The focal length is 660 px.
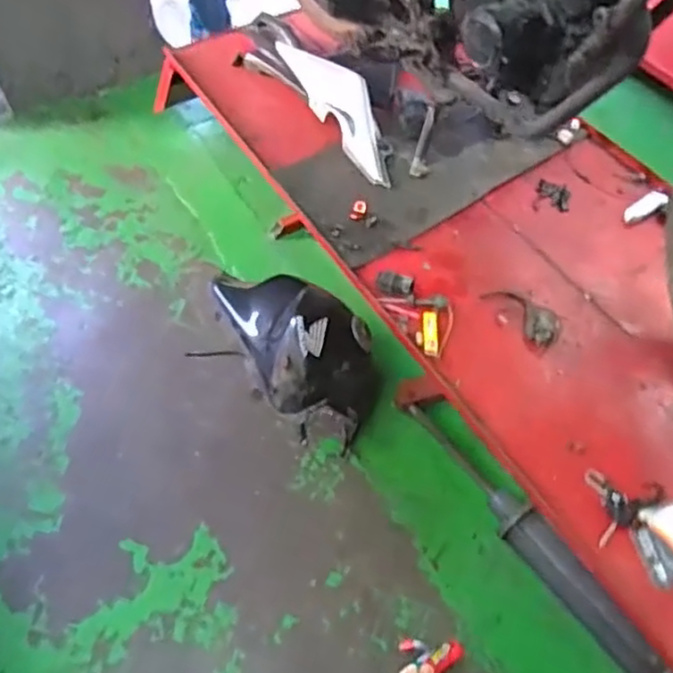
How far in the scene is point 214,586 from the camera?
1432 millimetres

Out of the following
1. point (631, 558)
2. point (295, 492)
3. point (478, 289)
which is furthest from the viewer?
point (295, 492)

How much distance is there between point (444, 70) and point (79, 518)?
1227 millimetres

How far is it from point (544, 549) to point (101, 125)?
194.1 cm

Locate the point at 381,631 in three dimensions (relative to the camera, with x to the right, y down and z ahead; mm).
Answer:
(94, 613, 1375)

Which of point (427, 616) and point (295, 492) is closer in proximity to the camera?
point (427, 616)

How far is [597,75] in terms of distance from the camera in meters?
1.029

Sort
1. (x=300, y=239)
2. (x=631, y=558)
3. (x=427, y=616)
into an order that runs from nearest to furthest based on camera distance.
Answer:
1. (x=631, y=558)
2. (x=427, y=616)
3. (x=300, y=239)

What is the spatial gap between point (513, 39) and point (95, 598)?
4.502ft

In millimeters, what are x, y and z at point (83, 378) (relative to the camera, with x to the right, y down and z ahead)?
(-650, 109, 1727)

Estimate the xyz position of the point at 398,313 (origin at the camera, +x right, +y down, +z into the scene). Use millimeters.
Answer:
(116, -42, 1230)

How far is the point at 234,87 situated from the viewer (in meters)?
1.700

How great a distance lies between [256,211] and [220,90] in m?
0.457

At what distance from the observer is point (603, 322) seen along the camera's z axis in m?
1.220

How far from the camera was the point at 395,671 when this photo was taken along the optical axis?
1.317 metres

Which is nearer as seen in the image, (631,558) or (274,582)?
(631,558)

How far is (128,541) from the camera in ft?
4.886

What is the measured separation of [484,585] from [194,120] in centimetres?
172.3

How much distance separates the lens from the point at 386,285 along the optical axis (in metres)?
1.235

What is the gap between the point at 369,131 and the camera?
1457 mm

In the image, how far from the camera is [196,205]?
6.918ft

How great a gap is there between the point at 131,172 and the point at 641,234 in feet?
5.151

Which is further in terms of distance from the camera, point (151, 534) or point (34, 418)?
point (34, 418)
